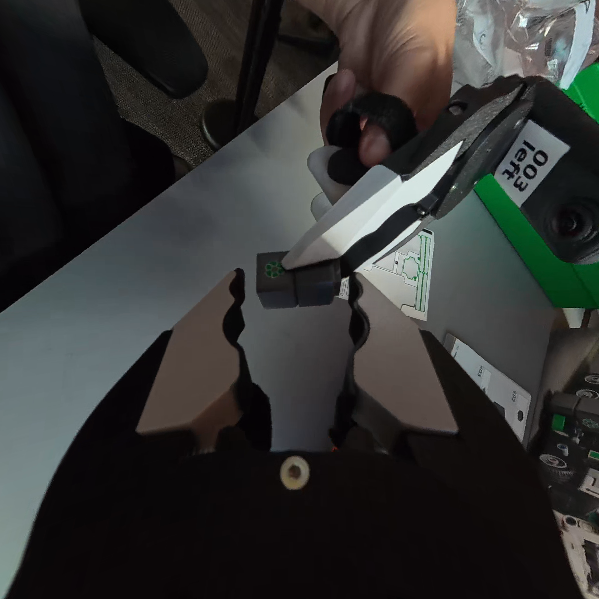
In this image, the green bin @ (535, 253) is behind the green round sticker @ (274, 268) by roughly 25.1 cm.
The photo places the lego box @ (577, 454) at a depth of 31.0 cm.
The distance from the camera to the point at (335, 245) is 11.9 cm.
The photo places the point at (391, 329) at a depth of 9.1 cm.
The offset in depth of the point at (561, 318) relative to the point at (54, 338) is 26.2 cm.
